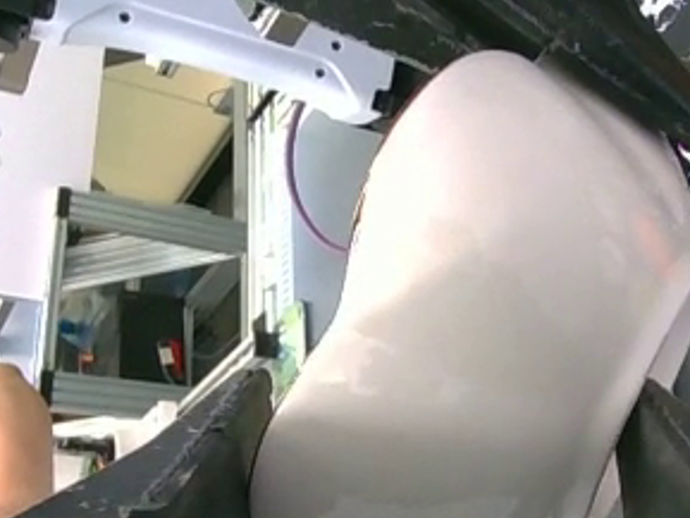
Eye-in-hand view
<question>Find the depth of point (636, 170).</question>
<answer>5.0 inches.</answer>
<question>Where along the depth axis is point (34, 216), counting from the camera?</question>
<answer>97.4 inches.</answer>
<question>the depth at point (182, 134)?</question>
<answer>127.6 inches.</answer>
